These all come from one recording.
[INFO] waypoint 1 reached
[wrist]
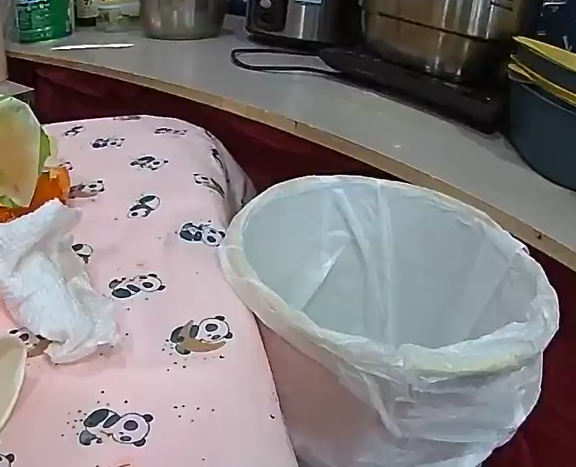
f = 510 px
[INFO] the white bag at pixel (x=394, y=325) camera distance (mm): 524
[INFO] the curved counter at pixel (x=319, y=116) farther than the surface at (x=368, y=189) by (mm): 101
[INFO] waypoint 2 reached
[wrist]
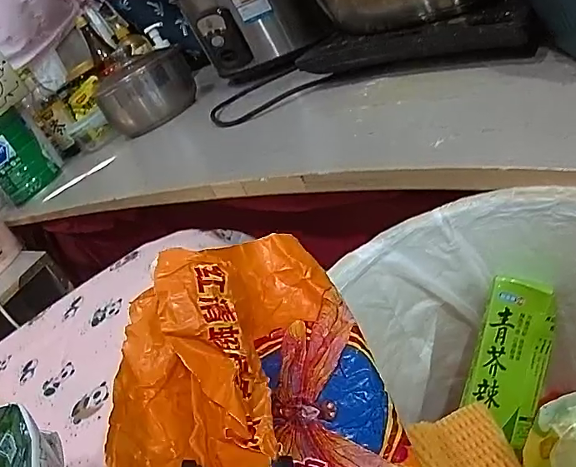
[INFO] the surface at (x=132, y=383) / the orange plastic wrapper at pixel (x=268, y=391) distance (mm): 39
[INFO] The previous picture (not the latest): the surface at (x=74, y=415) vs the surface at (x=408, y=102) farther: surface at (x=408, y=102)
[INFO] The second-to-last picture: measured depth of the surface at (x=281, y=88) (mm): 679
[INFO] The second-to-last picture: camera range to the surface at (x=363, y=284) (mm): 517
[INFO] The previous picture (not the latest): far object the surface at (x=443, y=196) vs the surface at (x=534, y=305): surface at (x=443, y=196)
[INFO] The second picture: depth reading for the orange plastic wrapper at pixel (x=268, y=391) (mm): 132
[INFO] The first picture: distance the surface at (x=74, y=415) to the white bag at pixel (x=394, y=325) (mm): 366
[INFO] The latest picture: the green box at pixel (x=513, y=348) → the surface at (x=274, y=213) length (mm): 257
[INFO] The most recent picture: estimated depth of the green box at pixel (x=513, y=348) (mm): 299
